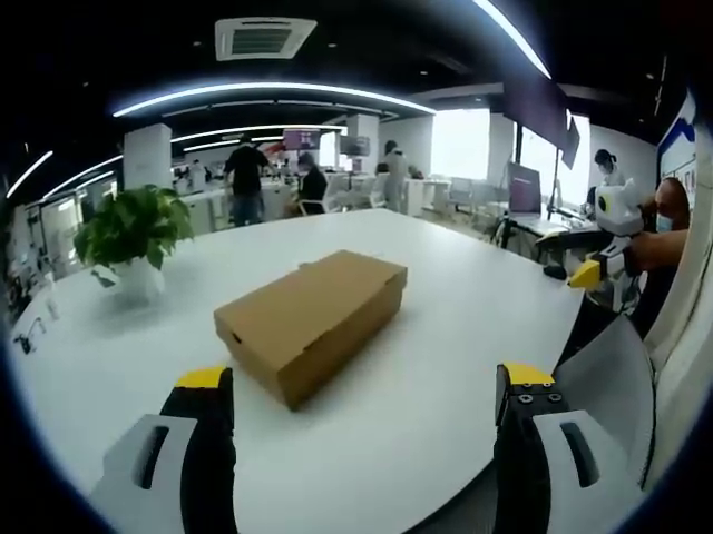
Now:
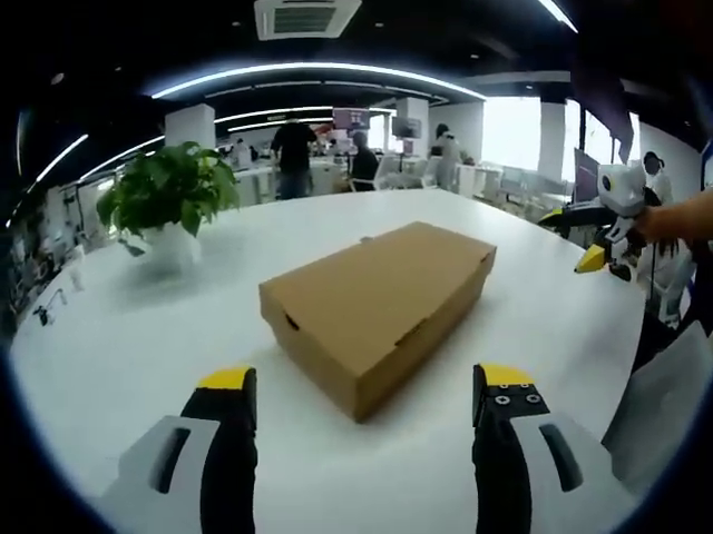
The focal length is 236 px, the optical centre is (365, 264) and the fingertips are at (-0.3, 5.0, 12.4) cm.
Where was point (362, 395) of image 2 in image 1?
[287, 386]
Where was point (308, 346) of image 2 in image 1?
[248, 354]
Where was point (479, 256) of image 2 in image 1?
[385, 278]
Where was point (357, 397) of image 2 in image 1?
[281, 388]
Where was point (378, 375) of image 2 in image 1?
[296, 371]
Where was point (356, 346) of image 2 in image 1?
[278, 350]
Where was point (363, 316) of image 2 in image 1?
[285, 331]
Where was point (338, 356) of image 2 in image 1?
[265, 358]
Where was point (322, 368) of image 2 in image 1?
[259, 369]
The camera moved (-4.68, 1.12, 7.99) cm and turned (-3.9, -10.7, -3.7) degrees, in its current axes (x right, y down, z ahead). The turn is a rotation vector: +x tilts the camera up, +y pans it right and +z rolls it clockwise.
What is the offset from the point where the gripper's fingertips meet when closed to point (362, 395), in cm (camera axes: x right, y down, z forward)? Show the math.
In image 1: (287, 386)
Lens distortion: too large to triangulate
Depth ≈ 15.9 cm
Right of the camera ≈ -0.2 cm
Down from the camera ≈ 9.9 cm
Offset = (right, down, depth) − fingertips = (-0.2, 9.9, 15.9) − (-0.3, 5.0, 12.4) = (0.1, 4.9, 3.5) cm
Between the fingers? no
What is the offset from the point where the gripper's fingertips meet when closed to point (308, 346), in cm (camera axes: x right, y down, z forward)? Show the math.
In image 1: (248, 354)
Lens distortion: too large to triangulate
Depth ≈ 18.4 cm
Right of the camera ≈ -4.8 cm
Down from the camera ≈ 6.8 cm
Offset = (right, down, depth) − fingertips = (-4.8, 6.8, 18.4) − (-0.3, 5.0, 12.4) = (-4.5, 1.8, 6.0) cm
Between the fingers? no
